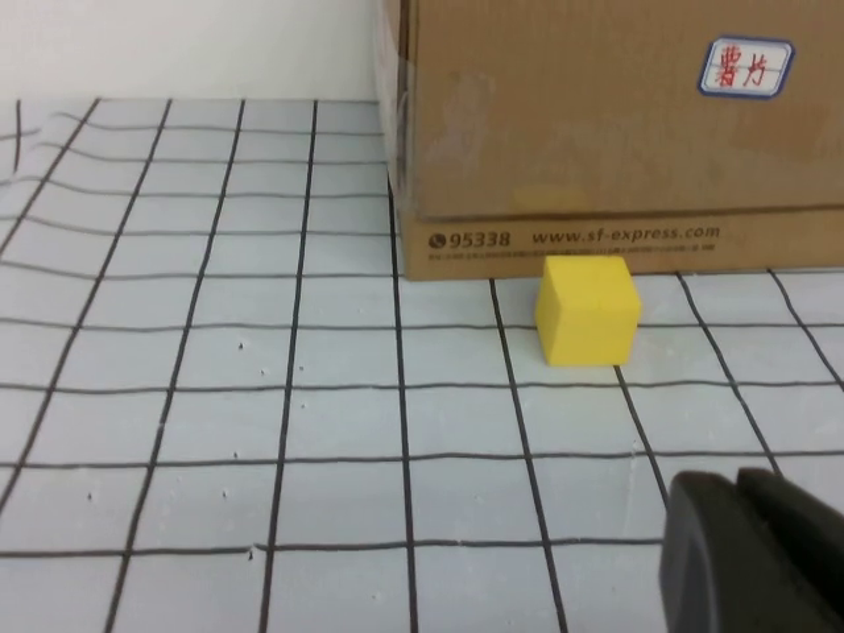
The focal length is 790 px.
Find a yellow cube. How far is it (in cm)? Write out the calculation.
Position in the image: (590, 310)
Edge pixels: (588, 256), (588, 365)
Span in the image = 365 - 256 = 109 px
True span ≈ 5.1 cm
Distance = focal length × true span / span in the image = 790 × 5.1 / 109 = 37.0 cm
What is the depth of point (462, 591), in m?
0.281
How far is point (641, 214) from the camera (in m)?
0.402
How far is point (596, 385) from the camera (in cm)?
36.5
